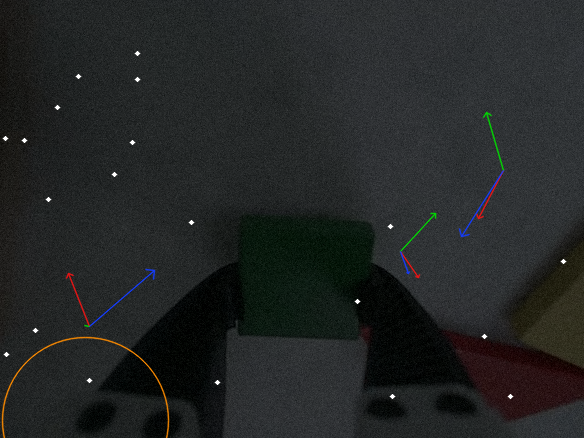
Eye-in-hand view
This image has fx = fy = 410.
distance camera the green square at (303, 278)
11.8 cm.
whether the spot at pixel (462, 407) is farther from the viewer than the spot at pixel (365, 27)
No.
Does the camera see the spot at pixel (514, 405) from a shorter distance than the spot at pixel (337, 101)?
No.
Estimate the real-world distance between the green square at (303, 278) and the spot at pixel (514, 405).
9.9 cm.
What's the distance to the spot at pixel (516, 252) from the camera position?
12.9 cm.
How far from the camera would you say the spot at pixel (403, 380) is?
8.4 cm.
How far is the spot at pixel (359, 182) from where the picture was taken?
12.2 cm.
